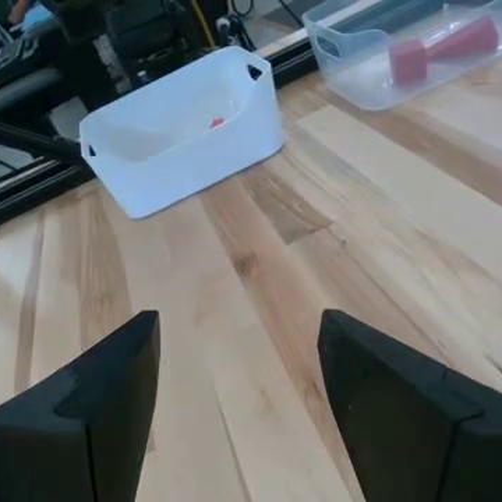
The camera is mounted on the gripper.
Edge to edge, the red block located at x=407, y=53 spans 36 mm.
